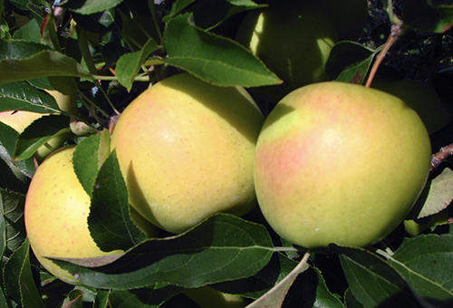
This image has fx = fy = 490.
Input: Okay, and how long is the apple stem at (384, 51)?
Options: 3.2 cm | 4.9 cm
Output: 3.2 cm
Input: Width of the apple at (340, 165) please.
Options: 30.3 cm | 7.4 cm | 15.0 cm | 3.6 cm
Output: 7.4 cm
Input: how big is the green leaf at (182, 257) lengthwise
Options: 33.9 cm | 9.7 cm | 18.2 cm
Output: 9.7 cm
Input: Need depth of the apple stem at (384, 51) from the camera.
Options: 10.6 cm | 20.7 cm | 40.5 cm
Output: 20.7 cm
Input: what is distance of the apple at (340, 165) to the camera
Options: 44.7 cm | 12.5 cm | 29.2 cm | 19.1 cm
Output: 19.1 cm
